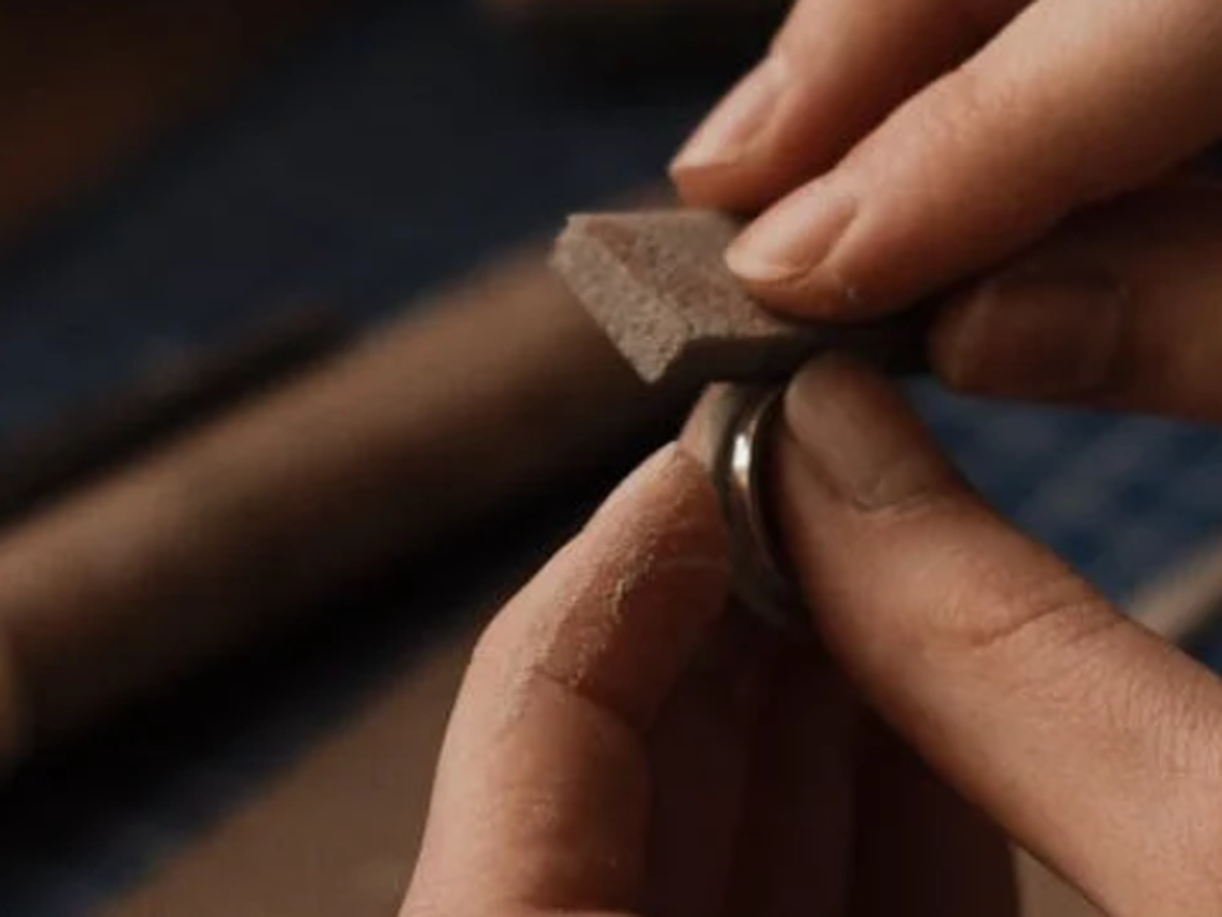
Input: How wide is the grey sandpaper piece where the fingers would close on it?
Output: 0.6 inches
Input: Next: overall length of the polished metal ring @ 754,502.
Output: 0.8 inches
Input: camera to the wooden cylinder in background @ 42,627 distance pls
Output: 20.6 inches
